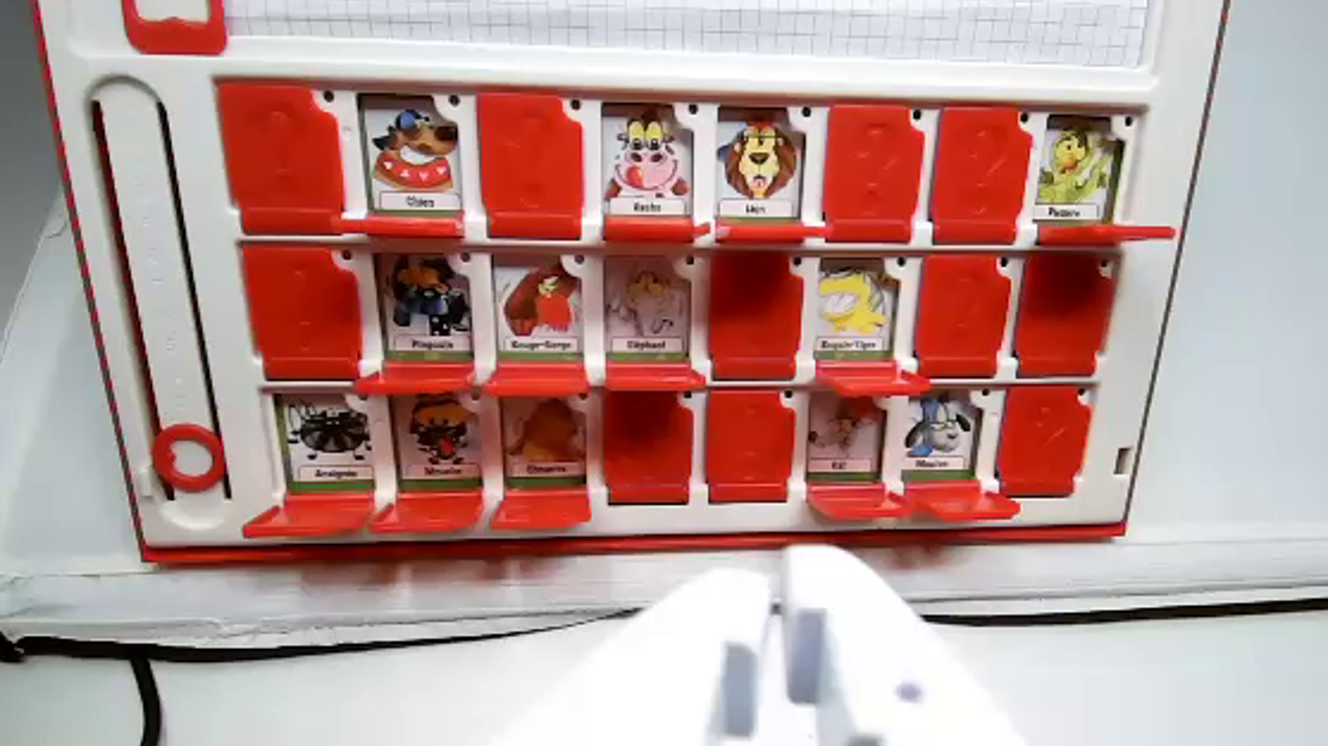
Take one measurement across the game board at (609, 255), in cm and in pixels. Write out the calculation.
Real size: about 31.4 cm
Opposite edges: (82, 255), (1176, 255)
Size in the image = 1176 - 82 = 1094 px
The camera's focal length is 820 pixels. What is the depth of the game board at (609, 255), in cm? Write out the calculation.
Distance = focal length * real size / size in the image = 820 * 31.4 / 1094 = 23.5 cm
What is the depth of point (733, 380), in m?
0.251
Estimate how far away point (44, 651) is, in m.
0.257
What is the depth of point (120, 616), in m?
0.251
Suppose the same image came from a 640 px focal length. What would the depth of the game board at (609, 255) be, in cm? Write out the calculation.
Distance = focal length * real size / size in the image = 640 * 31.4 / 1094 = 18.4 cm
